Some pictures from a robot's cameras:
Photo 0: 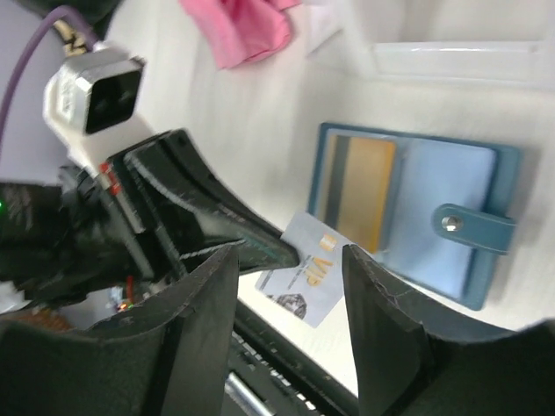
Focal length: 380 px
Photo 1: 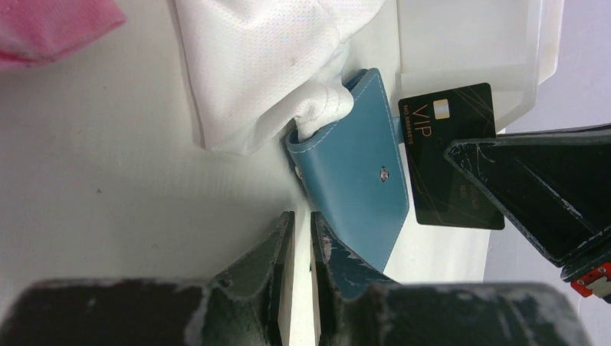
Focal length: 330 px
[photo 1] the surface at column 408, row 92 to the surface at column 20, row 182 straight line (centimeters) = 20.5
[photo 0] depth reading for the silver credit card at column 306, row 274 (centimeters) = 23.8
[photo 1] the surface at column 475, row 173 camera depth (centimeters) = 18.6
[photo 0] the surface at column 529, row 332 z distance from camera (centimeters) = 3.6
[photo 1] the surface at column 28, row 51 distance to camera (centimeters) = 6.8
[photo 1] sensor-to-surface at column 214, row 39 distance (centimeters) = 10.6
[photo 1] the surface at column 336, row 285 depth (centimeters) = 7.0
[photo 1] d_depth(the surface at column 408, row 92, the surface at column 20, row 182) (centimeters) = 14.3
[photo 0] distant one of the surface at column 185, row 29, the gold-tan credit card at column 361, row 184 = surface at column 185, row 29
